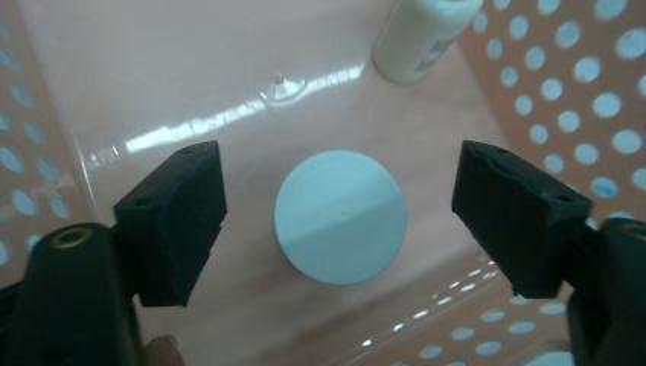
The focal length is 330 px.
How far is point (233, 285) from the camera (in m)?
0.143
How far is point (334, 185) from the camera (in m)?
0.101
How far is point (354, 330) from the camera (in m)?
0.147
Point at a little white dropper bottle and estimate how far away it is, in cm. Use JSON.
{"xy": [424, 38], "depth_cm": 13.4}
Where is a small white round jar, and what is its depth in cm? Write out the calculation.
Position in the image: (340, 215)
Opposite edges: (340, 151), (340, 284)
Apparent span = 284 - 151 = 133 px
Actual span ≈ 4.0 cm
Distance from the camera = focal length · actual span / apparent span = 330 · 4.0 / 133 = 9.9 cm
